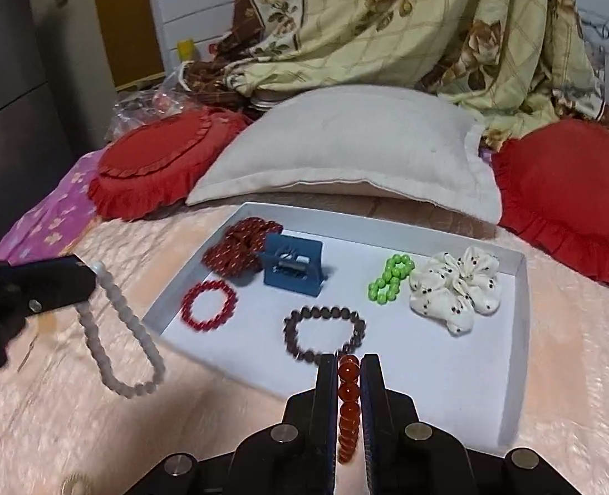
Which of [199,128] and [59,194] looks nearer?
[199,128]

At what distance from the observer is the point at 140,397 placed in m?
0.274

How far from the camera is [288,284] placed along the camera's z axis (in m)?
0.346

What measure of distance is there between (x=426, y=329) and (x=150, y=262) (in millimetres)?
349

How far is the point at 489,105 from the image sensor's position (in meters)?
0.750

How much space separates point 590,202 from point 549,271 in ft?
0.372

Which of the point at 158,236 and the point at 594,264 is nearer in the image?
the point at 594,264

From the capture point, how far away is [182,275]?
1.172 ft

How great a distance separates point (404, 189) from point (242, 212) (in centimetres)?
20.1

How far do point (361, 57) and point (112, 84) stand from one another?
1199mm

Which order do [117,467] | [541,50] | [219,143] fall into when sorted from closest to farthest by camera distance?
[117,467], [219,143], [541,50]

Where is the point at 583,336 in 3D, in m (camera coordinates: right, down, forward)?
(0.267, 0.081, 0.241)

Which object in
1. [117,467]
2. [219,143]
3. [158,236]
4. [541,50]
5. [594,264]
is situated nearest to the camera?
[117,467]

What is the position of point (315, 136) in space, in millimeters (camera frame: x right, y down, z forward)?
(12, -142, 422)

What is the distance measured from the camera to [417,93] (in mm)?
503

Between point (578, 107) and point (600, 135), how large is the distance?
1.395 ft

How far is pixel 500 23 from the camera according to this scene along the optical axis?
608mm

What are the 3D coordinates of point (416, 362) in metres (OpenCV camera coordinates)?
(0.092, 0.095, 0.263)

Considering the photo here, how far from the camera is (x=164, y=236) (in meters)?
0.461

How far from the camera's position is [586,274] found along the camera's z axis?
0.965 ft

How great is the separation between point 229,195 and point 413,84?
582 mm

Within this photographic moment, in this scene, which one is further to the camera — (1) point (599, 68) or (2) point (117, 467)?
(1) point (599, 68)

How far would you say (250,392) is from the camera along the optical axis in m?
0.266
